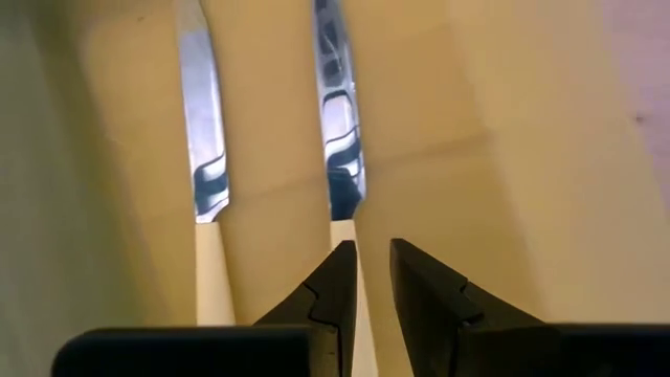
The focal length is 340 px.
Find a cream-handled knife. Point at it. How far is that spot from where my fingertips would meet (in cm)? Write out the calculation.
Where the fingertips would meet: pixel (369, 251), depth ~ 11.0 cm
Cream-handled knife: pixel (215, 313), depth ~ 15.3 cm
Forward = object depth - fingertip depth = 15.3 - 11.0 = 4.3 cm
Right of the fingertips ~ -6.6 cm
Down from the fingertips ~ 3.6 cm
Distance = sqrt(forward**2 + right**2 + down**2) = sqrt(4.3**2 + (-6.6)**2 + 3.6**2) = 8.7 cm
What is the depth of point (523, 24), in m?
0.138
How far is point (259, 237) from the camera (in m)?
0.157
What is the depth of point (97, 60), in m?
0.160
